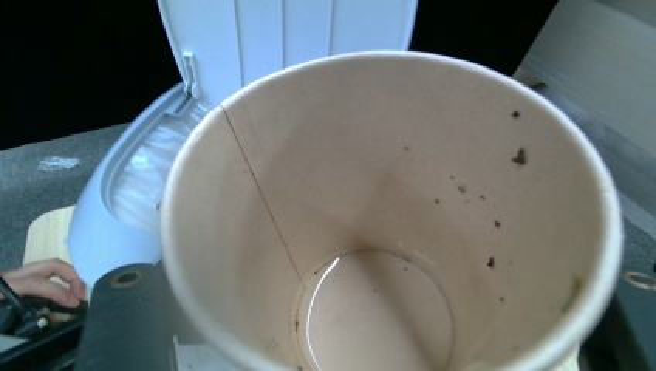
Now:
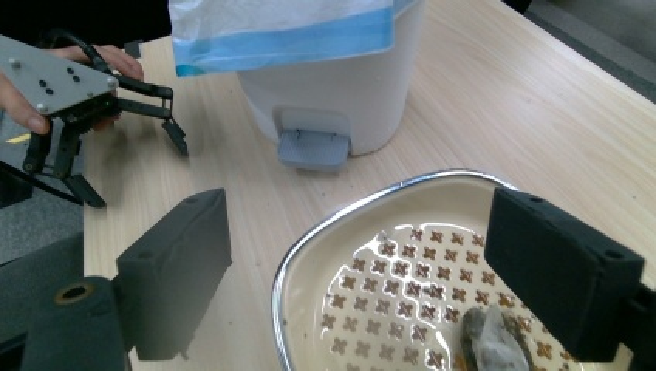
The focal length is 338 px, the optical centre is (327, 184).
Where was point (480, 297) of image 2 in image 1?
out of view
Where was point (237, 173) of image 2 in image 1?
out of view
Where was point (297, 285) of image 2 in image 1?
out of view
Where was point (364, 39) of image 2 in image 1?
out of view
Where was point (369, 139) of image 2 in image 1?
out of view
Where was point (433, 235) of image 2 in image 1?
out of view
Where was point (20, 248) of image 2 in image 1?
out of view
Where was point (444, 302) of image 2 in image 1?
out of view
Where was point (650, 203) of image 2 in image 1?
out of view
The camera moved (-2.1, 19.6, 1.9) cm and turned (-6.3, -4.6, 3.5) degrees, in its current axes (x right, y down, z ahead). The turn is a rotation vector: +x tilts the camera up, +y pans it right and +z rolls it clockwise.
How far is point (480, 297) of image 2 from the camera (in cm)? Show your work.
In image 1: out of view, so can't triangulate
Depth by eye ≈ 16.9 cm
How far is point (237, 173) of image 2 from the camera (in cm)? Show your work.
In image 1: out of view, so can't triangulate
Depth by eye ≈ 35.4 cm
